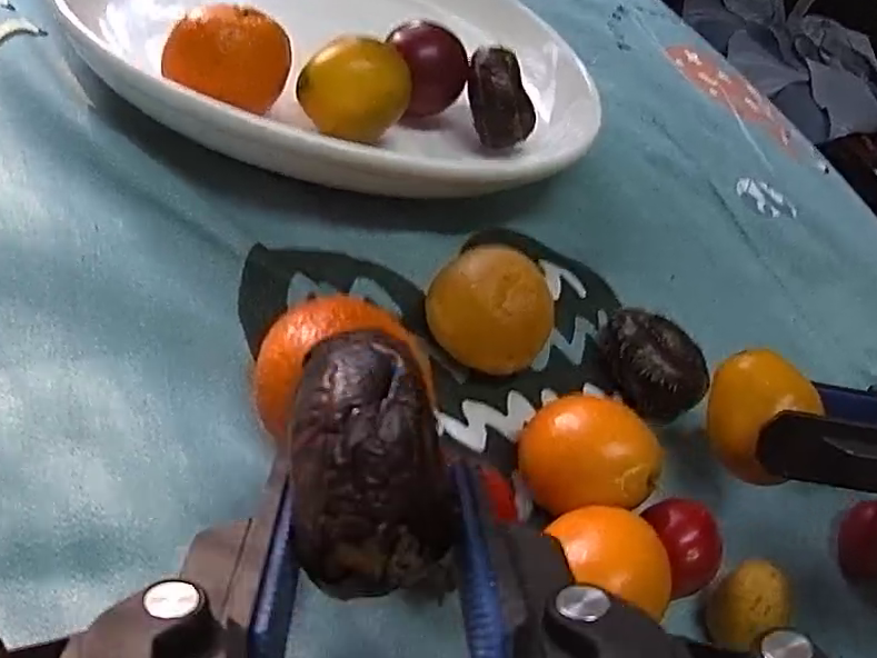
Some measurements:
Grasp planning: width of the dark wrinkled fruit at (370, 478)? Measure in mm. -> Looks like 22 millimeters.
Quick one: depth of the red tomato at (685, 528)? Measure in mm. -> Approximately 159 millimeters.
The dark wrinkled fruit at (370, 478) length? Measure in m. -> Maybe 0.041 meters.
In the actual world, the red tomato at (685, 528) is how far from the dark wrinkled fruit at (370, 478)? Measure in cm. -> Close to 11.1 centimeters.
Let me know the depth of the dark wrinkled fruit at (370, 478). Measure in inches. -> Its depth is about 3.7 inches.
